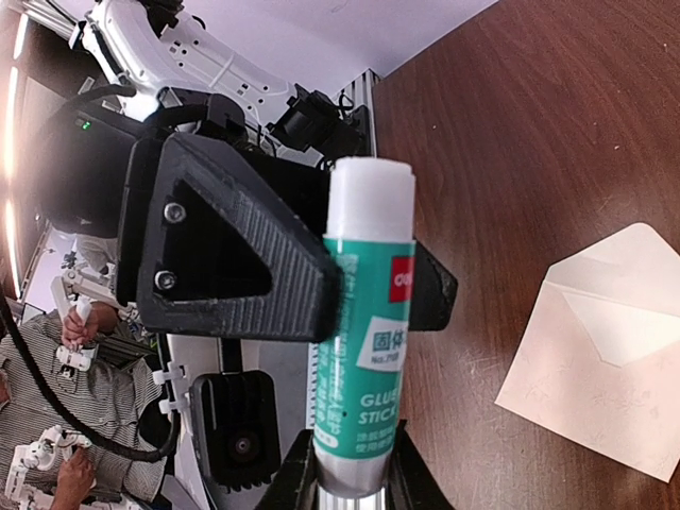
[request] Please compute the straight-line distance between the surface at (x=318, y=126) and the glue stick seen at (x=367, y=320). A rough figure will do.
[reply] 46 cm
[request] Does this frame include the envelope?
[reply] Yep
[request] Not the pixel distance, the real one: how far is the surface at (x=480, y=162) from the surface at (x=549, y=60)? A rough figure will do.
[reply] 17 cm
